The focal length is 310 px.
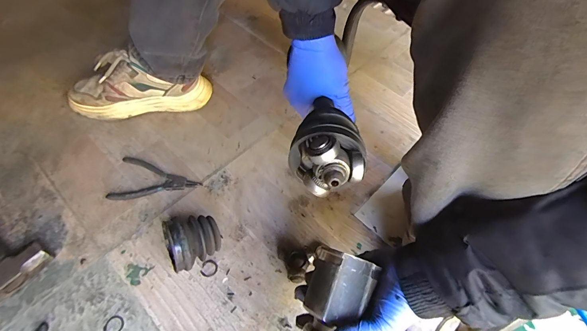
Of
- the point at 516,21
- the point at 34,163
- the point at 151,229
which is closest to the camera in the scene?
the point at 516,21

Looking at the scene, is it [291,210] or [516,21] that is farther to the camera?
[291,210]

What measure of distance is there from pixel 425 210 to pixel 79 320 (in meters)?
0.521

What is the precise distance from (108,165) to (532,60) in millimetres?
685

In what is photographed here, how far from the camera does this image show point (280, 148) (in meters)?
0.674

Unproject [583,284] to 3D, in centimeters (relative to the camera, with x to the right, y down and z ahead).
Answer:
(21.3, 8.8, 22.8)

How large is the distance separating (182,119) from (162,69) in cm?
13.5

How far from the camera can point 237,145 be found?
2.179 feet

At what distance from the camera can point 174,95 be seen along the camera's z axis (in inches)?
26.50

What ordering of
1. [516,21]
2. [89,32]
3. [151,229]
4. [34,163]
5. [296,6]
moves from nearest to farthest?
[516,21] < [296,6] < [151,229] < [34,163] < [89,32]

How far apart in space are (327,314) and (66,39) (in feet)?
3.351

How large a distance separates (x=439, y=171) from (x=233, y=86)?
617mm

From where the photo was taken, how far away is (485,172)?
0.777 ft

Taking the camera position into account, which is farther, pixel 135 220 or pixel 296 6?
pixel 135 220

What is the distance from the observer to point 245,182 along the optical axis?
620 mm

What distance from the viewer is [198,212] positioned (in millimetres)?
581

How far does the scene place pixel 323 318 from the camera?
0.327m

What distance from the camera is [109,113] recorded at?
677 mm

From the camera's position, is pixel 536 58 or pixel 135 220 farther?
pixel 135 220

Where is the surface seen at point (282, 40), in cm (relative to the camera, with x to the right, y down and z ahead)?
(-3.1, -35.1, 87.2)

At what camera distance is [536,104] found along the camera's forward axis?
0.164 meters

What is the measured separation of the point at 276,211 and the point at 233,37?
651 millimetres

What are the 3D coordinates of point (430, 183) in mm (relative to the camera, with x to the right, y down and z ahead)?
(119, 16, 269)
